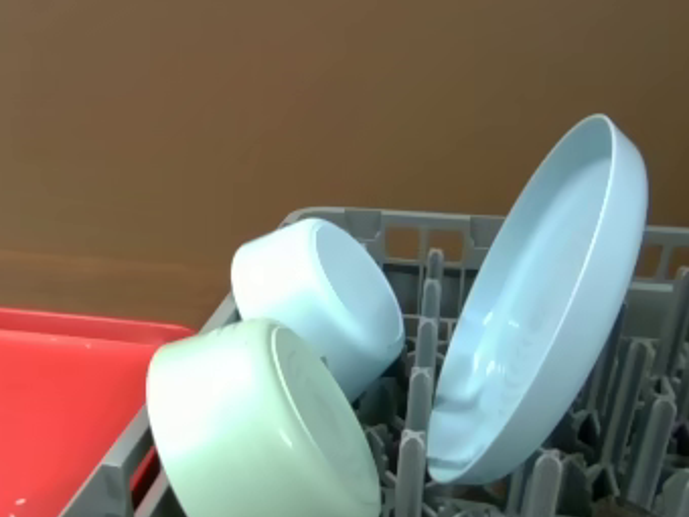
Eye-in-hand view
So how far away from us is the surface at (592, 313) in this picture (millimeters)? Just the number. 240
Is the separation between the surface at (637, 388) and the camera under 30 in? yes
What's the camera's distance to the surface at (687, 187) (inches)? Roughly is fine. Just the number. 23
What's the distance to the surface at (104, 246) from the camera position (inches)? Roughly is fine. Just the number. 27
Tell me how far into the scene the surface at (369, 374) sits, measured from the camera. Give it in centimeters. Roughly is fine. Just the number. 38
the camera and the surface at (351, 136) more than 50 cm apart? yes
